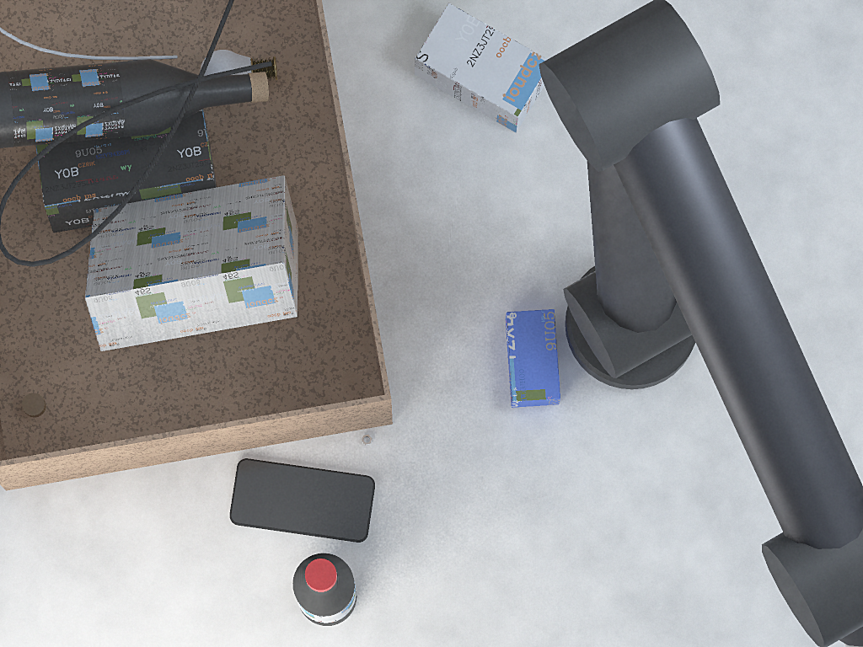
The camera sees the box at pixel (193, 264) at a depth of 10.4ft.
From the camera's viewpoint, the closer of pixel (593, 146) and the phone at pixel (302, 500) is pixel (593, 146).
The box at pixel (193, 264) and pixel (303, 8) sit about 1.2ft from each other.
